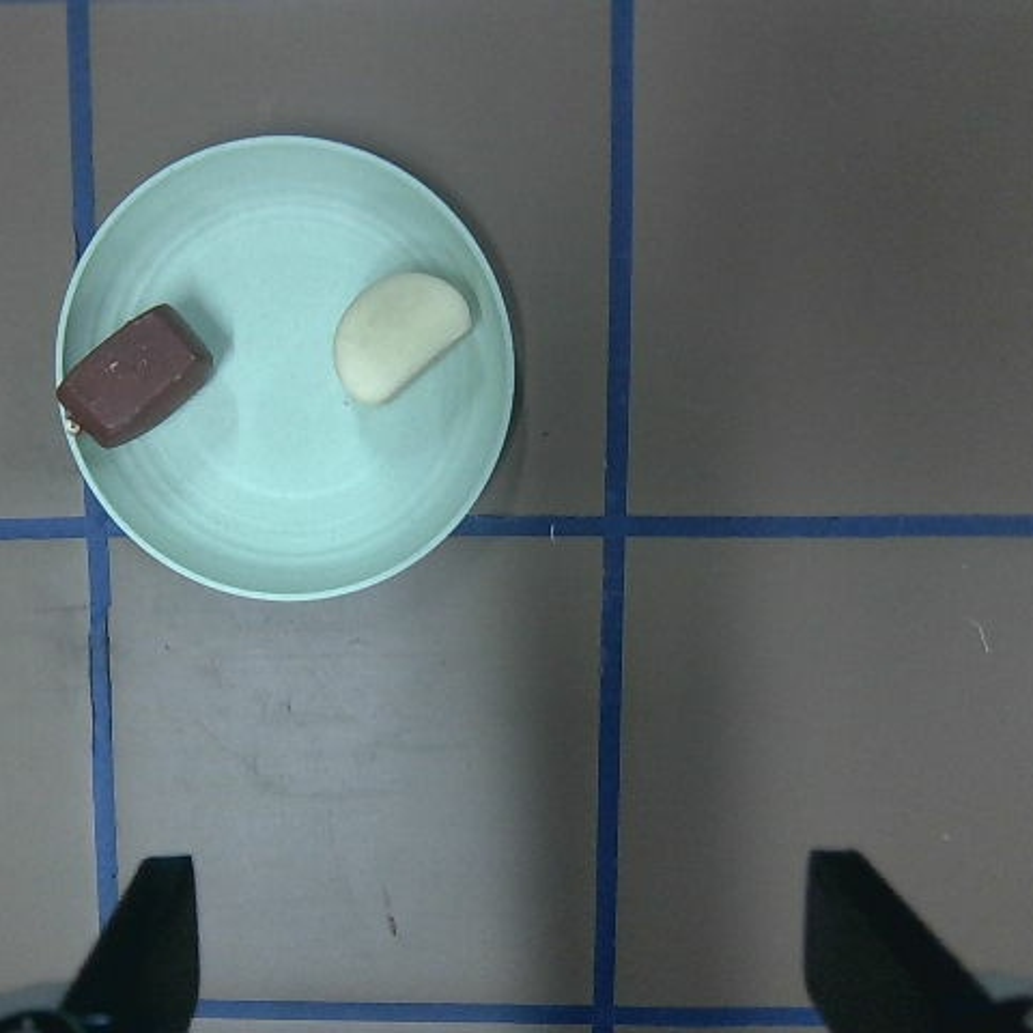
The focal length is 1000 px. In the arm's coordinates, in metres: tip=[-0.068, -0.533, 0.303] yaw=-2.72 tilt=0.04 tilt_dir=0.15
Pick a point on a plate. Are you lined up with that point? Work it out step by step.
Plate: at (274, 489)
Going straight down, the gripper lands at: (467, 580)
Error right in the picture ≈ -0.088 m
Error up in the picture ≈ 0.044 m
Picture right, in the arm's axes = (cos(yaw), sin(yaw)) = (cos(-2.72), sin(-2.72)) = (-0.912, -0.409)
Picture up, in the arm's axes = (-sin(yaw), cos(yaw)) = (0.409, -0.912)
Move = error right · picture right + error up · picture up = -0.088 · (-0.912, -0.409) + 0.044 · (0.409, -0.912) = (0.098, -0.004) m
Target = tip + move = (-0.068, -0.533) + (0.098, -0.004) = (0.030, -0.537) m
Length of the move = √(0.098² + (-0.004)²) = 0.098 m
Lined up (within 0.02 m)? 0.098 ≥ 0.02, so no
